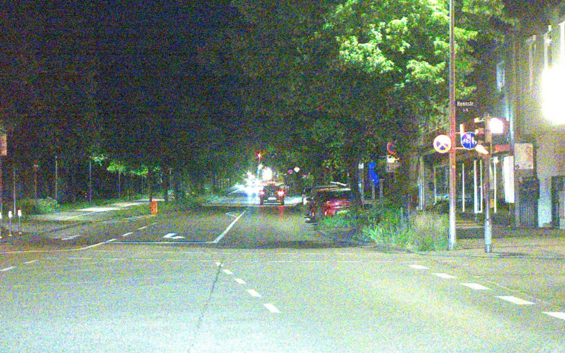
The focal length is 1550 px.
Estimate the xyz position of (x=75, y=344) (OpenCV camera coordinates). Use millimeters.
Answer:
(-1982, 1604, 14764)

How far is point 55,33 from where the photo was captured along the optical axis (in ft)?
221

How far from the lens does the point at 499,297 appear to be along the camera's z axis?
22.3 meters

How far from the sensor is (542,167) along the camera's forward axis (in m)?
51.7

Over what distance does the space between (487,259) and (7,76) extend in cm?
3265

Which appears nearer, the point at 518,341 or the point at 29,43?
the point at 518,341

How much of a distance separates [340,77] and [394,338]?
24.8m

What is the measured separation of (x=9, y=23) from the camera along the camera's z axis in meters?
61.6

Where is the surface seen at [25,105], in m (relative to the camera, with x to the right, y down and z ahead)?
(-9.95, -2.75, 59.79)

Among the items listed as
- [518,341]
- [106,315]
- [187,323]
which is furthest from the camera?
[106,315]

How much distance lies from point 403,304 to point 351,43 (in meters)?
19.7

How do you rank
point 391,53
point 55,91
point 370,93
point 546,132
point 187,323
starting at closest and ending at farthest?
point 187,323 → point 391,53 → point 370,93 → point 546,132 → point 55,91

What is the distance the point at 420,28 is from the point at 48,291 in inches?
744

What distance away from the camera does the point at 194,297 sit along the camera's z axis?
21.6 meters

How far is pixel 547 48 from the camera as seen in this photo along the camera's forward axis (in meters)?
50.1

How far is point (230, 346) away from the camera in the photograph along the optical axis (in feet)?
47.8

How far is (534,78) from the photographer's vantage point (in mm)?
51665

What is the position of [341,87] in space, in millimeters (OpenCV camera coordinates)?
(1527, -2294, 40428)

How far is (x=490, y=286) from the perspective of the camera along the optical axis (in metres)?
24.2

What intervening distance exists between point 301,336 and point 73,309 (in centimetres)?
413

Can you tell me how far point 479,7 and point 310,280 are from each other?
52.7ft

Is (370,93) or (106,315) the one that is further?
(370,93)
